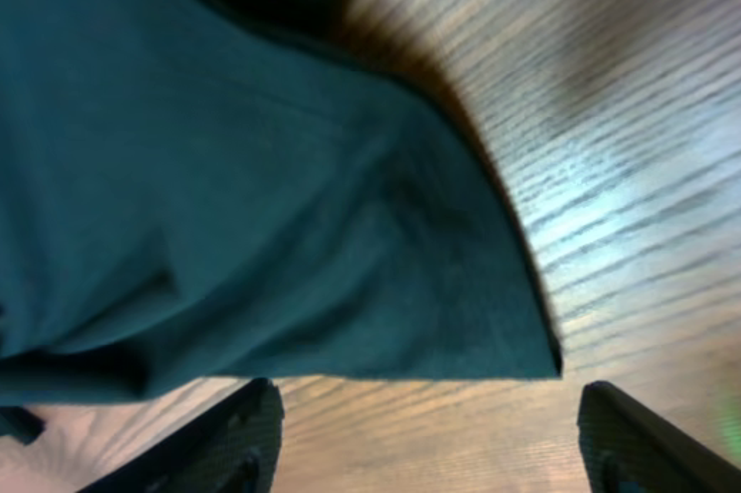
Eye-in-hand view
The dark fabric at (244, 221) is located ninety-seven millimetres from the end effector's fingertips.
